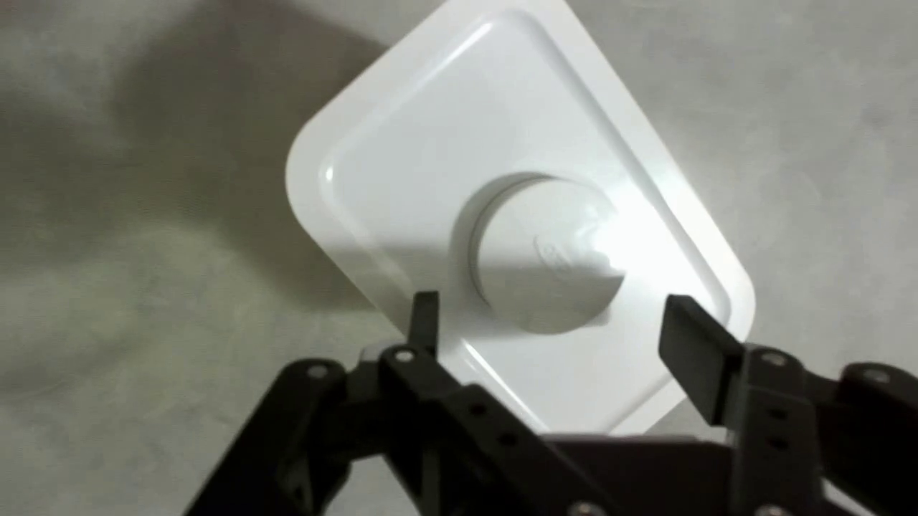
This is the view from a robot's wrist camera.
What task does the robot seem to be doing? It seems to be positioning its open gripper over a white object, perhaps to grasp or press it.
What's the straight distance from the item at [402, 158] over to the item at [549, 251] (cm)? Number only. 5
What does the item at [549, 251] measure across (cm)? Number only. 4
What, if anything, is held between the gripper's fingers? Nothing clearly held
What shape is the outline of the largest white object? It is a rectangle with rounded corners.
